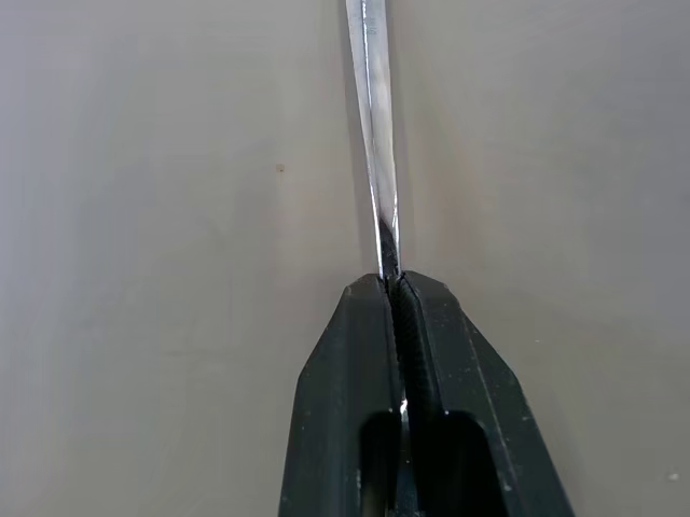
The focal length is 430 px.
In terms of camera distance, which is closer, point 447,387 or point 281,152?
point 447,387

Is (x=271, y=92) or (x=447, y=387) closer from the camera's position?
(x=447, y=387)

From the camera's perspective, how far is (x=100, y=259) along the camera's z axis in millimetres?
118

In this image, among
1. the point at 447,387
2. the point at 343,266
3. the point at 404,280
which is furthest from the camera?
the point at 343,266

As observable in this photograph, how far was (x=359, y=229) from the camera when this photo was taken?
10.9cm

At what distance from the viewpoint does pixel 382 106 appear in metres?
0.11

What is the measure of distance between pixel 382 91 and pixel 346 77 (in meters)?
0.01

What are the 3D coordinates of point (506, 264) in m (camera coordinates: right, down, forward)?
(0.038, 0.001, 0.099)

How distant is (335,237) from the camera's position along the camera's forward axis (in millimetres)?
110

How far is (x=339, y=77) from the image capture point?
118 mm

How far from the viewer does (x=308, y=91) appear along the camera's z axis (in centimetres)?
11.9

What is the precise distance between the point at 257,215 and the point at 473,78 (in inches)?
2.66

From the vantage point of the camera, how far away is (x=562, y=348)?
0.09m

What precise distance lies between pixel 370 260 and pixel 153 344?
0.200 feet

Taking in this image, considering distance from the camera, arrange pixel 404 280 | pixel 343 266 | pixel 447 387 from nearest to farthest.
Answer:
pixel 447 387
pixel 404 280
pixel 343 266

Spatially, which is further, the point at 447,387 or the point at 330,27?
the point at 330,27

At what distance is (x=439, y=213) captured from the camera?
0.10m

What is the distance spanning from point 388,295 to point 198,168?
6.7 cm

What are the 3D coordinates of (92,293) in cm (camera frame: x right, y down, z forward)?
(-7.0, 0.9, 11.7)

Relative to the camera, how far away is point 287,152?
11.6 cm

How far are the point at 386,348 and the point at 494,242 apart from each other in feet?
0.16

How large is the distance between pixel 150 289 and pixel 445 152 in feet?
0.28

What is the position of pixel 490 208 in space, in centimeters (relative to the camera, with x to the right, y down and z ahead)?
(3.5, -1.3, 10.3)
